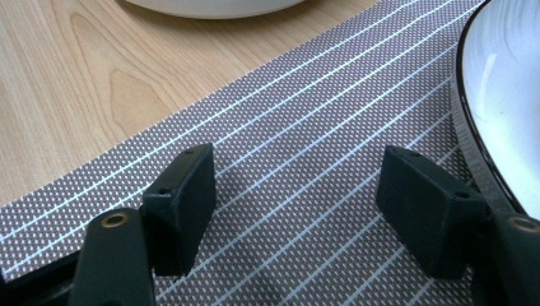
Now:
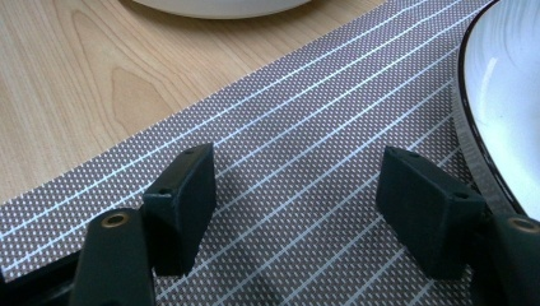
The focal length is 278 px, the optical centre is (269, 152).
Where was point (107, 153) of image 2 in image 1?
[106, 155]
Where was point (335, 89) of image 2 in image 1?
[334, 88]
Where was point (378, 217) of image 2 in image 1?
[377, 216]
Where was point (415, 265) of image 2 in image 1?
[415, 264]
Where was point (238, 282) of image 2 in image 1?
[236, 282]
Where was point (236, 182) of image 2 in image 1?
[234, 183]
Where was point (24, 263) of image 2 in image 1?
[24, 265]
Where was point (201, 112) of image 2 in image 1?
[199, 113]
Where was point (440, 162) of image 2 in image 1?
[439, 160]
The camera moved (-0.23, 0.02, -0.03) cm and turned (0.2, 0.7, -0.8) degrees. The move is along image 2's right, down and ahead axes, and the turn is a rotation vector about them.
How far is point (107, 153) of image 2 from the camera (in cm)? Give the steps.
Same point in image 1: (106, 155)
Lens distortion: small
With the camera's turn undone = (106, 155) rotated by (-0.2, -0.7, 0.8) degrees = (101, 154)
Parallax in x = 101 − 107 = -6 px, too small to triangulate
Estimated depth ≈ 11.5 cm
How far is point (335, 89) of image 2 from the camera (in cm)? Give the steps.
Same point in image 1: (334, 88)
Lens distortion: small
With the camera's turn undone = (334, 88) rotated by (-0.2, -0.7, 0.8) degrees = (331, 90)
Parallax in x = 331 − 335 = -4 px, too small to triangulate
Estimated depth ≈ 13.4 cm
